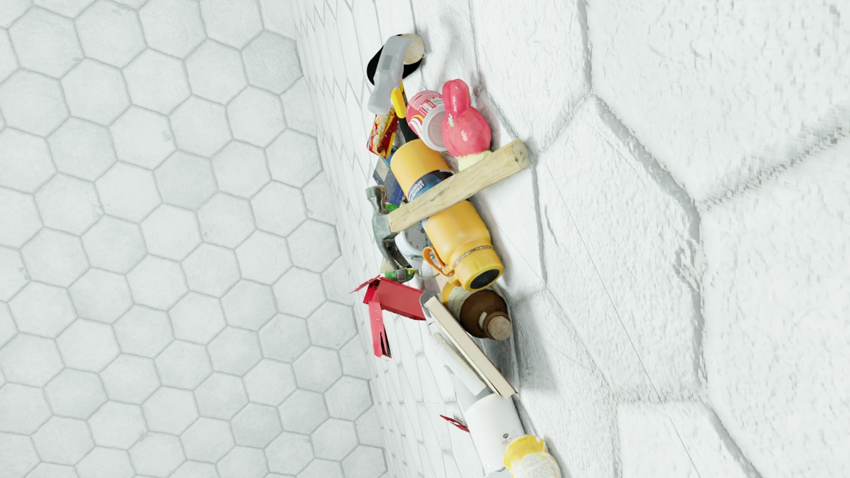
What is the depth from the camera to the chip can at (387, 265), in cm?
131.3
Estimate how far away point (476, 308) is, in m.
0.810
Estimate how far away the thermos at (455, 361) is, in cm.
101.8
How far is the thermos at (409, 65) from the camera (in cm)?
97.3
